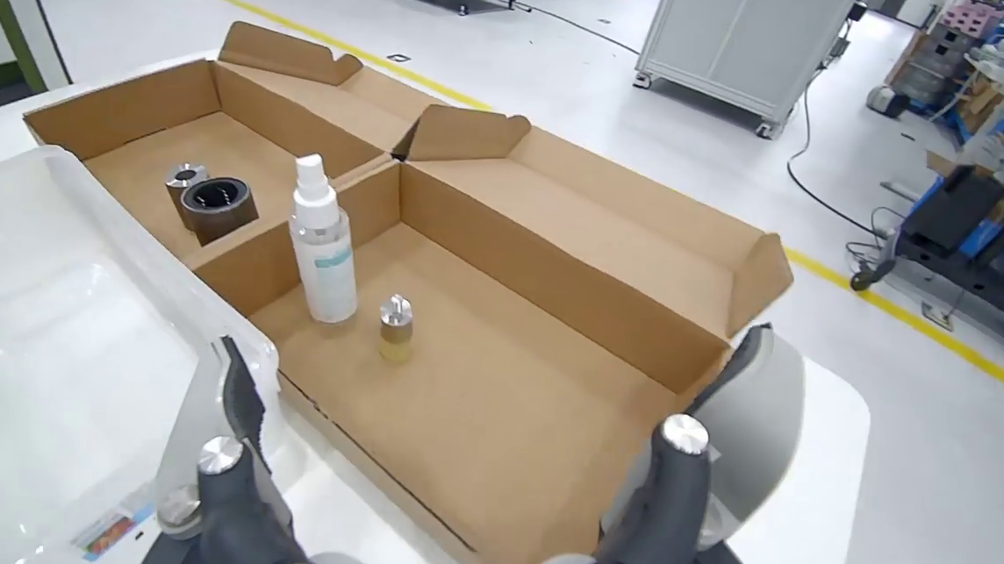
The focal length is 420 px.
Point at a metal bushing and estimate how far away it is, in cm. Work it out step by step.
Location: (218, 206)
Edges: (186, 221), (249, 189)
Span in the image = √((249 - 186)² + (221 - 189)²) = 71 px
Actual span ≈ 5.3 cm
Depth = focal length · actual span / span in the image = 420 · 5.3 / 71 = 31.4 cm
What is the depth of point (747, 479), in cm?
8.0
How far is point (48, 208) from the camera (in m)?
0.32
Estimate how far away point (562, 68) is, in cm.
258.7
